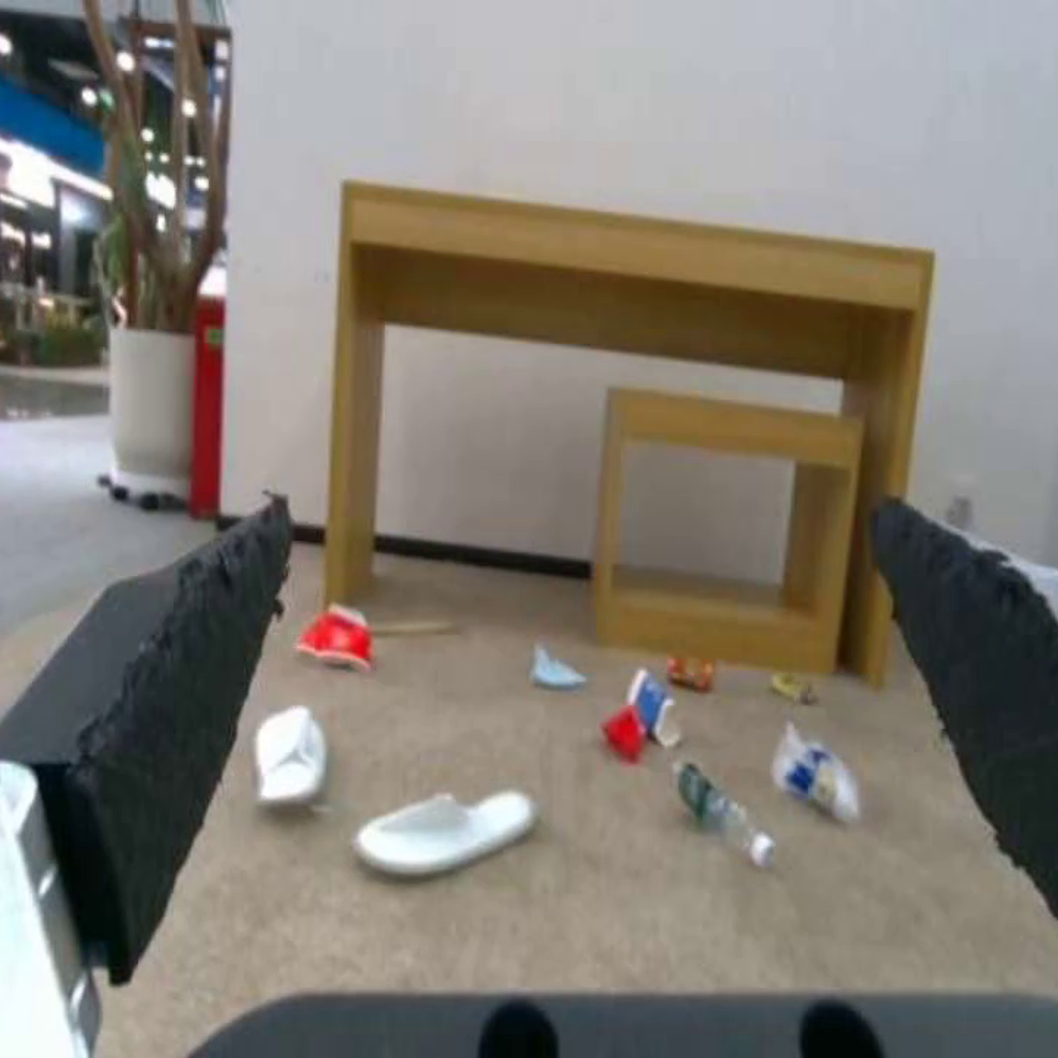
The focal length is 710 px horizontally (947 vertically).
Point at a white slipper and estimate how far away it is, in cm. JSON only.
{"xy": [435, 835], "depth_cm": 87.8}
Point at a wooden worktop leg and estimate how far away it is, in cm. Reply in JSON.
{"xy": [357, 321], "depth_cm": 166.1}
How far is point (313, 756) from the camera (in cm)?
103.1
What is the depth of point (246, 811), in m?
0.93
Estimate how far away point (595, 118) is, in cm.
207.8
